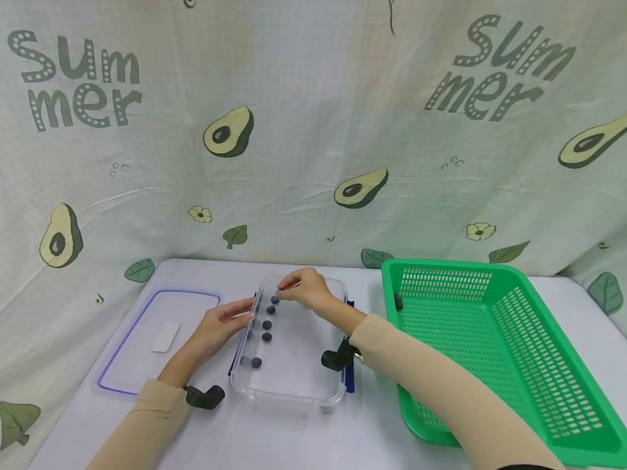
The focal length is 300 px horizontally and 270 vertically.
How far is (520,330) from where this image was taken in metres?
0.567

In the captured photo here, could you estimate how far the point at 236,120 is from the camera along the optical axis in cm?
51.0

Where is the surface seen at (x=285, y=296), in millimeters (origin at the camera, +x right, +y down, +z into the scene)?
(-50, 120, 523)

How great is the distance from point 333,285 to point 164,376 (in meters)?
0.332

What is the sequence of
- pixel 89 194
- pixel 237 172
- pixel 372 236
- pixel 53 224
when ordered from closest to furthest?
1. pixel 53 224
2. pixel 89 194
3. pixel 237 172
4. pixel 372 236

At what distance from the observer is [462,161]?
53.8 cm

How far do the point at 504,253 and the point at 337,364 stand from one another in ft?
1.613

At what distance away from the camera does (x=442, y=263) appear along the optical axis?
632 mm

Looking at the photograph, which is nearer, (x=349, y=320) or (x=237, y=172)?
(x=349, y=320)

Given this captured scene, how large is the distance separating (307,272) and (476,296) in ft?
1.236

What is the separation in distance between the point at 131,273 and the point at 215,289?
19.1 cm

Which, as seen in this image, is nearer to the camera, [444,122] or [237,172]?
[444,122]

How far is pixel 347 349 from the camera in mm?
440

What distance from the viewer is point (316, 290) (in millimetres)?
484

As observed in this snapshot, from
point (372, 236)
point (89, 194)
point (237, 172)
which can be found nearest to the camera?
point (89, 194)

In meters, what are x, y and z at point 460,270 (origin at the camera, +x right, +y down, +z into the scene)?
(0.295, 0.079, 0.630)

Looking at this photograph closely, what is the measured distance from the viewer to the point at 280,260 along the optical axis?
0.755 meters

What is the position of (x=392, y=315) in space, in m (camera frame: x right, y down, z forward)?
(0.138, 0.158, 0.538)

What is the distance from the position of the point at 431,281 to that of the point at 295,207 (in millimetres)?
332

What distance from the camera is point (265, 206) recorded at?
0.625 m

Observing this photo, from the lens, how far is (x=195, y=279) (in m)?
0.695

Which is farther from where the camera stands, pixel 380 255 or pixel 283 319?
pixel 380 255

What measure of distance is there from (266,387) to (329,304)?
8.26 inches
